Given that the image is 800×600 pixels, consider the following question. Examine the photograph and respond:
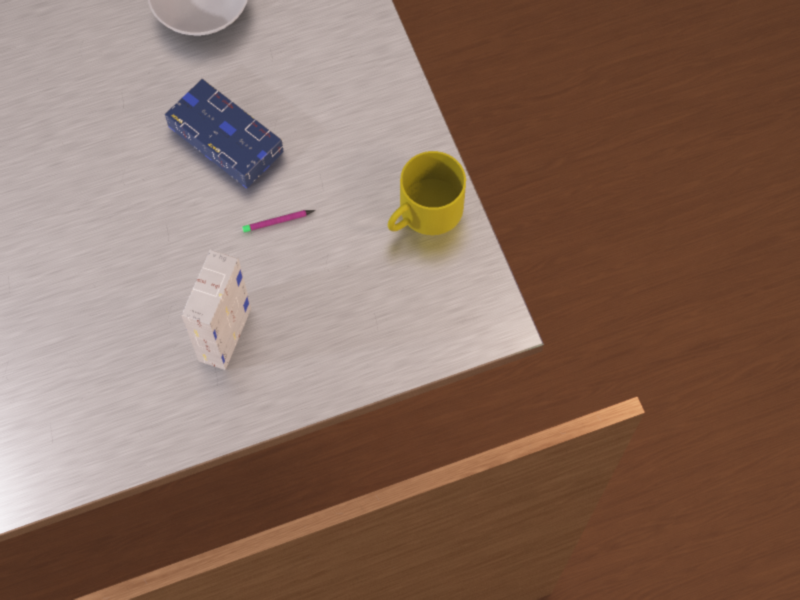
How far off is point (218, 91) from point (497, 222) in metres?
0.959

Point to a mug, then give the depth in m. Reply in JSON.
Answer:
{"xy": [430, 194], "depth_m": 1.990}

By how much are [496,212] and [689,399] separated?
1.772 feet

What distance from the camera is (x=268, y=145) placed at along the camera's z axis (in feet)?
6.505

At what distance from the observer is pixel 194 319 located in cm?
174.2

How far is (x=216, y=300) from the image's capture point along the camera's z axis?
175.1 cm

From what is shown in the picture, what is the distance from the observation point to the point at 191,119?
1999mm

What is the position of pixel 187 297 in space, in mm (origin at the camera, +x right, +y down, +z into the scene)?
(-293, -3, 1933)

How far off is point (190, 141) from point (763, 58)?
1488 mm

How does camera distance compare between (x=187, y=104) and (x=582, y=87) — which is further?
(x=582, y=87)

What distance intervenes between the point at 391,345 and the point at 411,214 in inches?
7.25

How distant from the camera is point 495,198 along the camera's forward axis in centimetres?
286.7

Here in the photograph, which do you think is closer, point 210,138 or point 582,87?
point 210,138

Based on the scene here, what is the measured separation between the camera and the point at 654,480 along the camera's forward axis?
2.637 meters

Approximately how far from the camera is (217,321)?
1769mm

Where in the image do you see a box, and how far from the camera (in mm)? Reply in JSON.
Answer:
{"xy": [217, 309], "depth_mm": 1750}

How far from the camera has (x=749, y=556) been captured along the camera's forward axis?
2.581 meters

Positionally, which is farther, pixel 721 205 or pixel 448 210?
pixel 721 205

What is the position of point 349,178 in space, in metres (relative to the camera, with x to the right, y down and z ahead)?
(-0.072, -0.174, 2.005)
